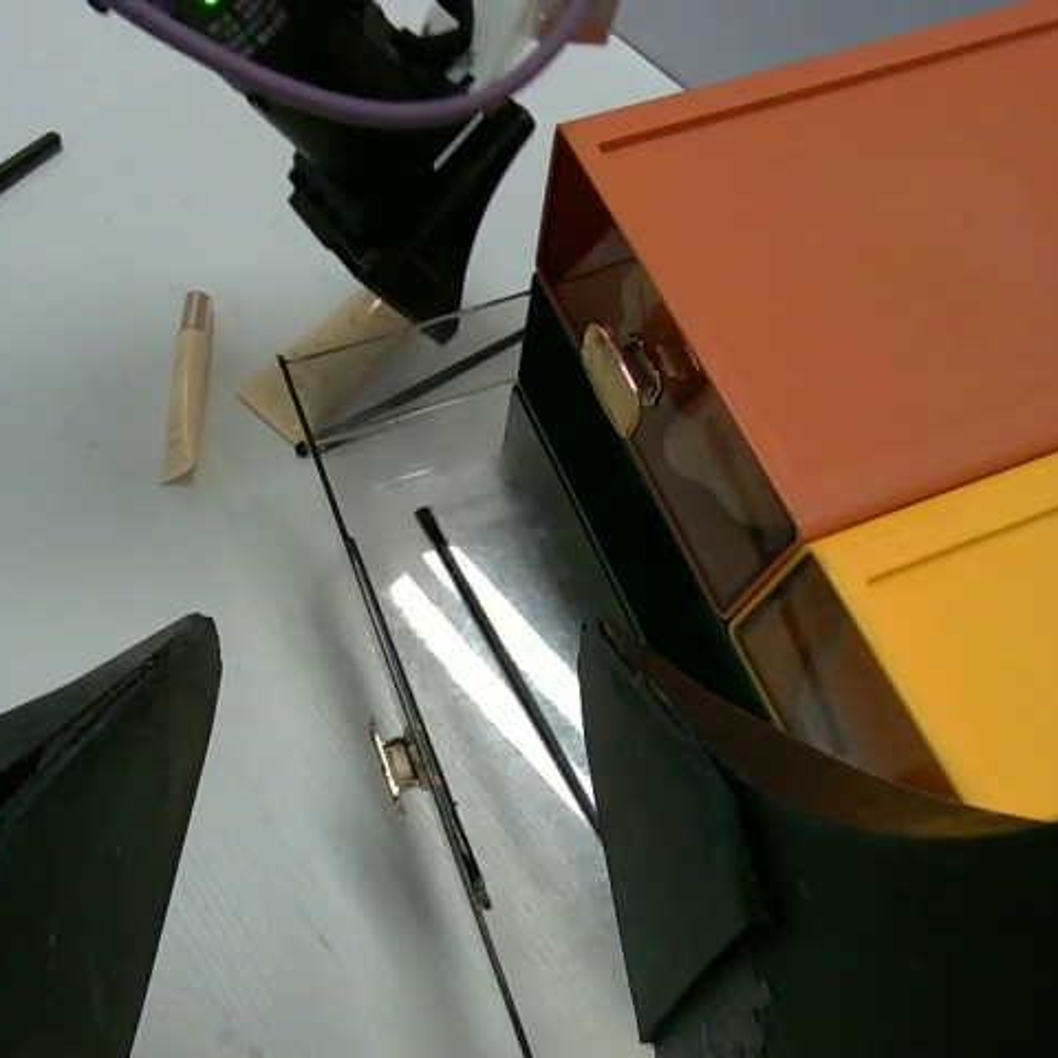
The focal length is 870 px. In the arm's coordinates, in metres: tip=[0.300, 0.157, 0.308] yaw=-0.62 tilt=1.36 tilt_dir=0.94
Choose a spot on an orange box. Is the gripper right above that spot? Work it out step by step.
Orange box: at (838, 276)
Where the gripper would land: (398, 857)
Error right in the image ≈ 0.133 m
Error up in the image ≈ 0.141 m
Image right, in the arm's axes = (cos(yaw), sin(yaw)) = (cos(-0.62), sin(-0.62)) = (0.814, -0.581)
Image up, in the arm's axes = (-sin(yaw), cos(yaw)) = (0.581, 0.814)
Move = error right * image right + error up * image up = 0.133 * (0.814, -0.581) + 0.141 * (0.581, 0.814) = (0.190, 0.038) m
Target = tip + move = (0.300, 0.157) + (0.190, 0.038) = (0.490, 0.195) m
Distance to move = sqrt(0.190^2 + 0.038^2) = 0.194 m
Lined up (within 0.02 m)? 0.194 >= 0.02, so no
